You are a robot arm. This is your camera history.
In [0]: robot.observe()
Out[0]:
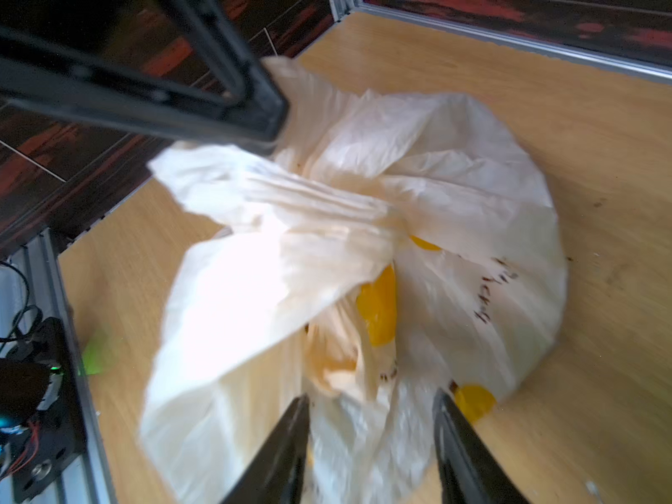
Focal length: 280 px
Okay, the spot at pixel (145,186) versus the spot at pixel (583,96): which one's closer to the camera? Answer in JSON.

{"answer": "spot at pixel (583,96)"}

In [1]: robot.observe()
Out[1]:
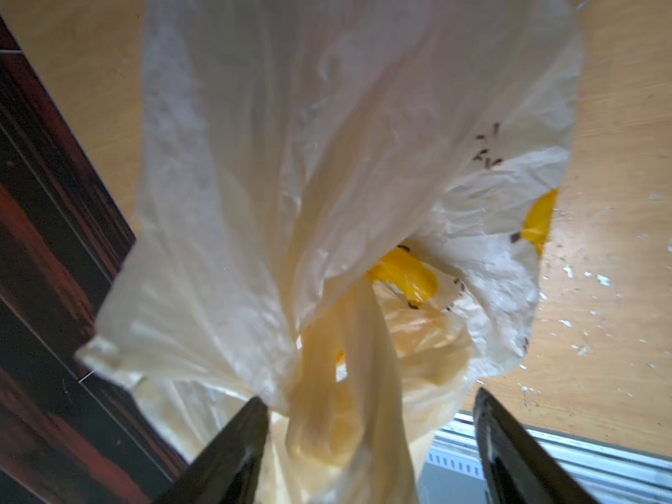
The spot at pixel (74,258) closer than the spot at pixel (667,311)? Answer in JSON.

{"answer": false}

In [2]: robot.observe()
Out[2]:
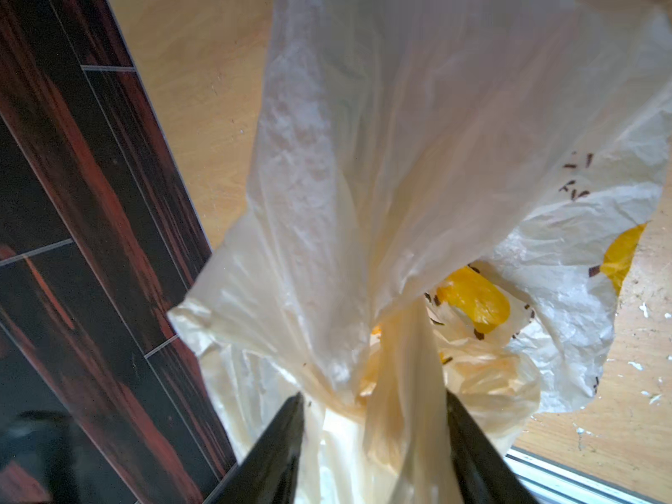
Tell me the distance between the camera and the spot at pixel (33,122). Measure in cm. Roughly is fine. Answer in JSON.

{"answer_cm": 46}

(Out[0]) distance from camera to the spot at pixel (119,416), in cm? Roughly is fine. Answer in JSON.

{"answer_cm": 34}

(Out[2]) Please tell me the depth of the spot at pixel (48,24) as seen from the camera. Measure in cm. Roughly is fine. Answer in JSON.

{"answer_cm": 47}

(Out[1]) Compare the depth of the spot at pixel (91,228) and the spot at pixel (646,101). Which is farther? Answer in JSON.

{"answer": "spot at pixel (91,228)"}

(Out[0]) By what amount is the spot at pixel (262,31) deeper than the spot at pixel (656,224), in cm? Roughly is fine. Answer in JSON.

{"answer_cm": 37}

